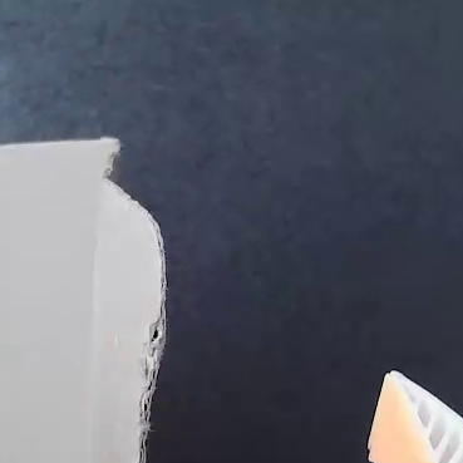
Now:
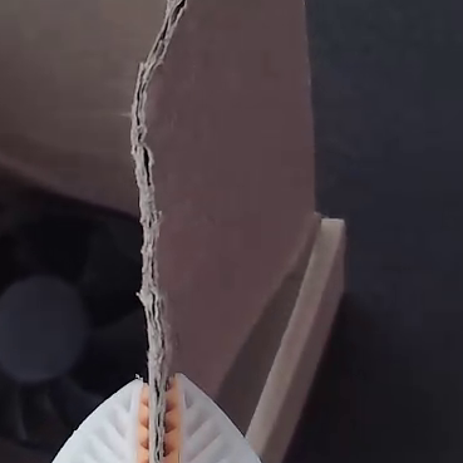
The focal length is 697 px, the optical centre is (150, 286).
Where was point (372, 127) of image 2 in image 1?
[230, 426]
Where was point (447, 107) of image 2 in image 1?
[317, 388]
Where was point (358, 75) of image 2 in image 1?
[216, 362]
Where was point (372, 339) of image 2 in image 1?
out of view
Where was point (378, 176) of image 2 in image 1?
out of view
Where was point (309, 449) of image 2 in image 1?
out of view
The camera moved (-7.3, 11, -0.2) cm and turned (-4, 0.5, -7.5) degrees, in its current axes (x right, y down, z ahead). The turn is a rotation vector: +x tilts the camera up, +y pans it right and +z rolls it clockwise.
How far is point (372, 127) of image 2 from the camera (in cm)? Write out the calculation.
In image 1: (230, 426)
Lens distortion: too large to triangulate
Depth by eye ≈ 28.0 cm
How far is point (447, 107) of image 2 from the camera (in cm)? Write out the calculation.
In image 1: (317, 388)
Lens distortion: too large to triangulate
Depth by eye ≈ 27.3 cm
